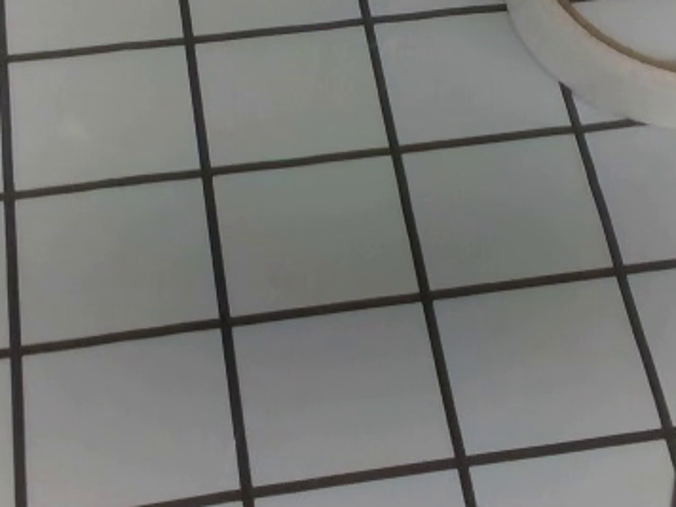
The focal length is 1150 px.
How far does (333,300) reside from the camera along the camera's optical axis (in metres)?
0.294

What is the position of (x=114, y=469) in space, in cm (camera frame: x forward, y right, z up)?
(27.2, -5.2, -5.0)

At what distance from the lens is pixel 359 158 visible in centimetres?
31.3

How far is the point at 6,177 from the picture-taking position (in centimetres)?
30.4

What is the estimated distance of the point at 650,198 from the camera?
1.028 ft

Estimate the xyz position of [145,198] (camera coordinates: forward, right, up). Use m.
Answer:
(0.304, -0.051, 0.015)

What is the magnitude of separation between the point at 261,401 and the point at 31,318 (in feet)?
0.200

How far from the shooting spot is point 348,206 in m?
0.306

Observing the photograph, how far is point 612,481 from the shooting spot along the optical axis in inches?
10.96

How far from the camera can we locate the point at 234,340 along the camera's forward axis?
0.944ft

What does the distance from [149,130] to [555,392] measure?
0.128 m

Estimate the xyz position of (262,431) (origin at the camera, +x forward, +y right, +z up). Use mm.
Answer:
(278, -18, -43)

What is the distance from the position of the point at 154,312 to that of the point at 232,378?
0.087 feet

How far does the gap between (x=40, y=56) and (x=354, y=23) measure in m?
0.090

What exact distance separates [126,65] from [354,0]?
0.069 metres

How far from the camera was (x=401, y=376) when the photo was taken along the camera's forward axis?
0.939 feet

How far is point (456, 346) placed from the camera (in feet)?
0.954

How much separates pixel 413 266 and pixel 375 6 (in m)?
0.085
